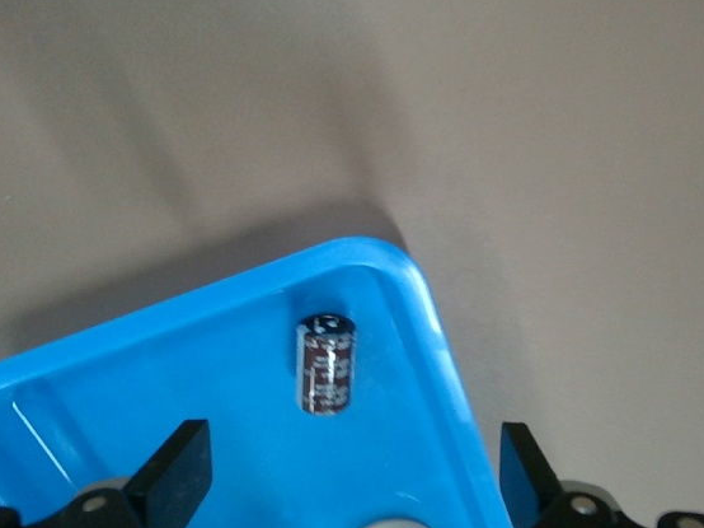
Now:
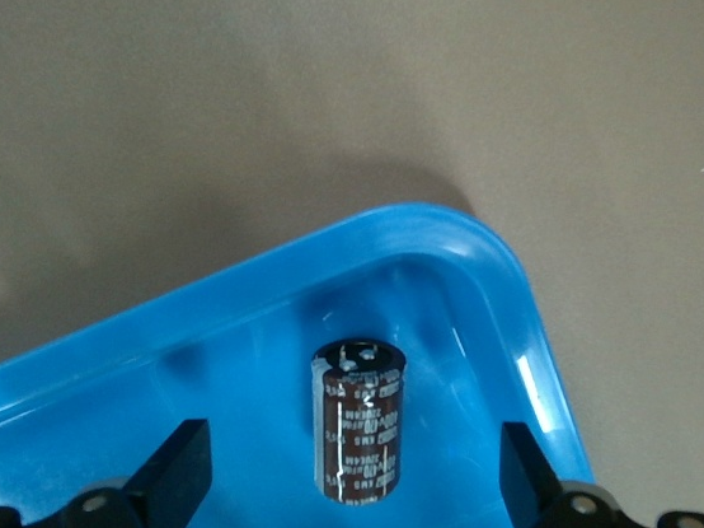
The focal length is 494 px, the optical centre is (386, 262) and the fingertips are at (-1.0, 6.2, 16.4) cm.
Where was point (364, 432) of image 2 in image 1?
[328, 370]
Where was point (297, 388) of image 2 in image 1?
[286, 342]
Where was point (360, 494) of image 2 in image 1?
[324, 408]
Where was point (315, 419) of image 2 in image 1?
[298, 361]
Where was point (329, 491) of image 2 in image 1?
[305, 406]
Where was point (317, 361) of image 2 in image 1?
[300, 327]
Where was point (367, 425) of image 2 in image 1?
[330, 366]
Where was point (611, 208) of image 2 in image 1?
[492, 235]
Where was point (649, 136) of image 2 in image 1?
[516, 191]
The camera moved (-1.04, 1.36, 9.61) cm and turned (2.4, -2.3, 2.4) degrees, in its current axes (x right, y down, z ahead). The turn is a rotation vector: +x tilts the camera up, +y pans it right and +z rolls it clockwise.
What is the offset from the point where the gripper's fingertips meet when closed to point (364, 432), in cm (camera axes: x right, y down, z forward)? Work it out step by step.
Same point in image 1: (328, 370)
Lens distortion: small
With the camera's turn undone = (328, 370) rotated by (-2.4, 2.3, -2.4) degrees = (353, 393)
Parallax in y = 393 - 432 = -39 px
Pixels from centre = 393 - 262 = 131 px
Depth = (focal length * move down - pixels from centre * move ahead) / parallax = (494 * 1.36 - 131 * 9.61) / (-39) = (671.84 - 1258.91) / (-39) = -587.07 / (-39) = 15.1 cm
Right of the camera = (x - centre x) * depth / focal length = (364 - 386) * 15.1 / 494 = -0.7 cm
Down from the camera = (y - centre y) * depth / focal length = (432 - 262) * 15.1 / 494 = 5.2 cm
Offset = (right, down, depth) - fingertips = (-0.7, 5.2, 15.1) - (-1.0, 6.2, 16.4) = (0.3, -1.0, -1.3) cm
Would the fingertips close on that exact spot? maybe
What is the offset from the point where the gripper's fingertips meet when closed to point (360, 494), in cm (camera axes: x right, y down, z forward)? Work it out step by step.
Same point in image 1: (324, 408)
Lens distortion: small
With the camera's turn undone = (324, 408) rotated by (-2.4, 2.3, -2.4) degrees = (350, 432)
Parallax in y = 432 - 494 = -62 px
Pixels from centre = 432 - 262 = 170 px
Depth = (focal length * move down - pixels from centre * move ahead) / parallax = (494 * 1.36 - 170 * 9.61) / (-62) = (671.84 - 1633.7) / (-62) = -961.86 / (-62) = 15.5 cm
Right of the camera = (x - centre x) * depth / focal length = (360 - 386) * 15.5 / 494 = -0.8 cm
Down from the camera = (y - centre y) * depth / focal length = (494 - 262) * 15.5 / 494 = 7.3 cm
Offset = (right, down, depth) - fingertips = (-0.8, 7.3, 15.5) - (-1.0, 6.2, 16.4) = (0.2, 1.1, -0.9) cm
Would the fingertips close on that exact spot? maybe
